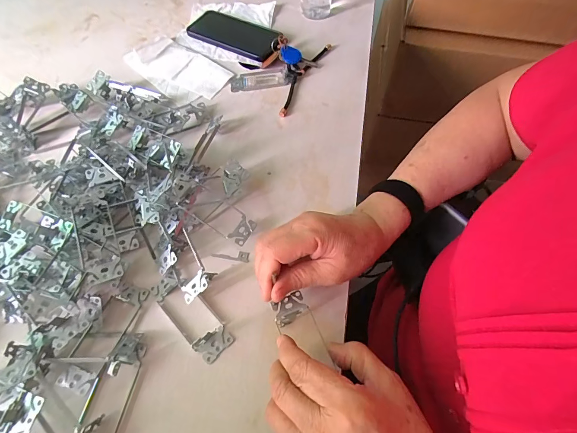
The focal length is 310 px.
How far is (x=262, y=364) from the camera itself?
298 mm

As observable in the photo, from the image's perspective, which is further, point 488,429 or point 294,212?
point 294,212

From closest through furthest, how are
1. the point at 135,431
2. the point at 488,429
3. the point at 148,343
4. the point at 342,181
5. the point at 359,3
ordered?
the point at 488,429 < the point at 135,431 < the point at 148,343 < the point at 342,181 < the point at 359,3

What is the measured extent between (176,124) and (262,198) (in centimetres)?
16.8

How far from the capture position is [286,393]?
229mm

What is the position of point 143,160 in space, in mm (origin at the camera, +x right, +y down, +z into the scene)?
(-182, -70, 391)

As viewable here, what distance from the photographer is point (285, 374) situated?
0.243 metres

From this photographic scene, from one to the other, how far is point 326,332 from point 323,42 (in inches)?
19.45

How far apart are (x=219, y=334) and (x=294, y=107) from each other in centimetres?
33.4

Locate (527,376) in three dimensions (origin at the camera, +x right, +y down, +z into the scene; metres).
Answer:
(0.140, 0.094, 0.182)

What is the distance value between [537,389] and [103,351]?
1.148 feet

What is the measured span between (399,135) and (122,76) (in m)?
0.713

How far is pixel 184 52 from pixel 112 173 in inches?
11.11

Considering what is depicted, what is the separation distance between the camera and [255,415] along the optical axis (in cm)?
28.0

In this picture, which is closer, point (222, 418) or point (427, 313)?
point (222, 418)

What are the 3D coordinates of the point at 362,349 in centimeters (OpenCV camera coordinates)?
(6.3, 11.4, 26.6)

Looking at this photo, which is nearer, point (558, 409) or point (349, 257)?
point (558, 409)

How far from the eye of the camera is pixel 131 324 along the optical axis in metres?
0.320

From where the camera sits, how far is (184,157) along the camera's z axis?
0.391m

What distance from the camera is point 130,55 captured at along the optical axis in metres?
0.505

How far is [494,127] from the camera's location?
33.1cm

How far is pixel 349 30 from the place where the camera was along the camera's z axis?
56.6 centimetres

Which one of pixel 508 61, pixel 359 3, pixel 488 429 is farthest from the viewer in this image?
pixel 508 61
